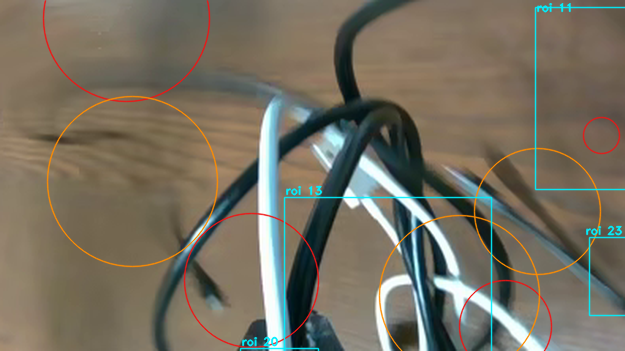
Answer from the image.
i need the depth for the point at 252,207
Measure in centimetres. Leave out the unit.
36.7
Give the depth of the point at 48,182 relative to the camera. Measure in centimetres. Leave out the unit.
54.5
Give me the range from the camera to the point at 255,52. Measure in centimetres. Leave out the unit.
39.9
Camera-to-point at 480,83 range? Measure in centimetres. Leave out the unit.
29.1
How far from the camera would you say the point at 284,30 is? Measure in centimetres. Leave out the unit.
38.6
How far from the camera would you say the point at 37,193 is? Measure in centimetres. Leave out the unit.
55.4
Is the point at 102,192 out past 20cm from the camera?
Yes.
